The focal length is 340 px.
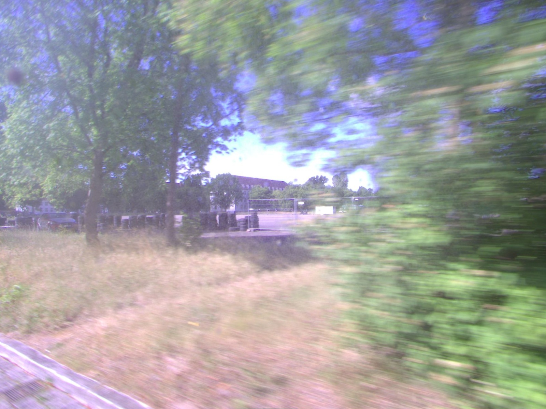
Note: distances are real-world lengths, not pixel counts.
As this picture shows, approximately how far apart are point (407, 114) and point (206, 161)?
241 inches

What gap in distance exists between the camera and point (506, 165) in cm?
180

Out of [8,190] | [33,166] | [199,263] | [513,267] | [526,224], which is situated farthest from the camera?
[8,190]

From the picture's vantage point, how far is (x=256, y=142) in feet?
9.12

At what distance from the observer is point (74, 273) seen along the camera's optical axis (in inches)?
260

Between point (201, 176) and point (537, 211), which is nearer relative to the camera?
point (537, 211)

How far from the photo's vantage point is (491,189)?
6.76 ft

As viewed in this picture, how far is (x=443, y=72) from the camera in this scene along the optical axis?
1497 mm

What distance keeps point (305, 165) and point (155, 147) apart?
369 inches

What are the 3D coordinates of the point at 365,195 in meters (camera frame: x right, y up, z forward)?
(0.95, 0.09, 3.47)

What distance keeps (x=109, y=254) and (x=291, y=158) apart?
6209 mm

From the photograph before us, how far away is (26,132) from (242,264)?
5.02 m

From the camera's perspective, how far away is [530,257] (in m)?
2.56

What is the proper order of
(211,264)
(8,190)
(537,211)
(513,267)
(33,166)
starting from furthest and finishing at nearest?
1. (8,190)
2. (33,166)
3. (211,264)
4. (513,267)
5. (537,211)

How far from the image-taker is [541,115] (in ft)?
6.82

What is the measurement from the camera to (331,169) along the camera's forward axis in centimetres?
296

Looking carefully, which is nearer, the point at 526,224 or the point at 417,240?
the point at 526,224

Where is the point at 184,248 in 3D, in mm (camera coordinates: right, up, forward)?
(-2155, -1024, 8061)

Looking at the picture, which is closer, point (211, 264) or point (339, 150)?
point (339, 150)

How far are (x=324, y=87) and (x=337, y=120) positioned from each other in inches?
67.5

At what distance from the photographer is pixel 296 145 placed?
2.82m

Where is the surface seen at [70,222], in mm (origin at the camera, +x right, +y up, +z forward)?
(-14241, -1198, 23271)

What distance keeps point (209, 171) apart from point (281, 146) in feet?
25.7
